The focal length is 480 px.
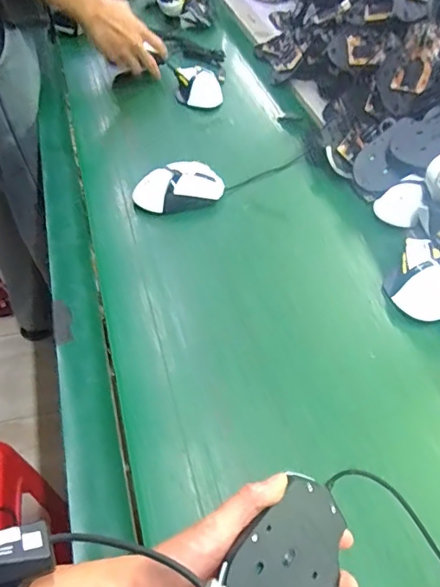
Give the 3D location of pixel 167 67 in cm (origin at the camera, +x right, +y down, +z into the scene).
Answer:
(-10.5, -43.8, 98.6)

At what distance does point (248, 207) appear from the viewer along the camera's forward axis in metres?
0.709

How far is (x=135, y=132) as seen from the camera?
87.3 centimetres

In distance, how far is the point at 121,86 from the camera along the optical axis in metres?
0.978

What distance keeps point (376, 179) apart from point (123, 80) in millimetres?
550

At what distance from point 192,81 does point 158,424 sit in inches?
25.98

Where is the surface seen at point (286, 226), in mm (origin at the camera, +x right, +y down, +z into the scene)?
(91, -92, 693)

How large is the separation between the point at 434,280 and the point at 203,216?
297 mm

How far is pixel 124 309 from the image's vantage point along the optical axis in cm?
55.5

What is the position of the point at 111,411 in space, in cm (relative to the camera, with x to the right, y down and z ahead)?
(-10.6, 11.5, 45.4)

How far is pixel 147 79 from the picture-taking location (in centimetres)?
97.1

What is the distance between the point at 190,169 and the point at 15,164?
388 mm

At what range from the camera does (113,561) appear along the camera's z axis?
1.029ft

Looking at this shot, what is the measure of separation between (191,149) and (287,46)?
0.338 metres

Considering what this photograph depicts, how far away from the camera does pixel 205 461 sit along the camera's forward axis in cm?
43.8

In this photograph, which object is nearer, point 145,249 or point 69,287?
point 69,287

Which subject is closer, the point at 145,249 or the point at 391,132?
the point at 145,249

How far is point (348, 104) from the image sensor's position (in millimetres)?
881

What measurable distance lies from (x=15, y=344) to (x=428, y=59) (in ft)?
4.257

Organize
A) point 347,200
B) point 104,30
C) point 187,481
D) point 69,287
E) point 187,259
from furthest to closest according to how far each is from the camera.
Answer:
1. point 104,30
2. point 347,200
3. point 187,259
4. point 69,287
5. point 187,481

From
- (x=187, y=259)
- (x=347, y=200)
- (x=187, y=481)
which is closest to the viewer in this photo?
(x=187, y=481)

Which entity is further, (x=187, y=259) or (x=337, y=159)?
(x=337, y=159)

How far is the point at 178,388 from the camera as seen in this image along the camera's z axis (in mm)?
479
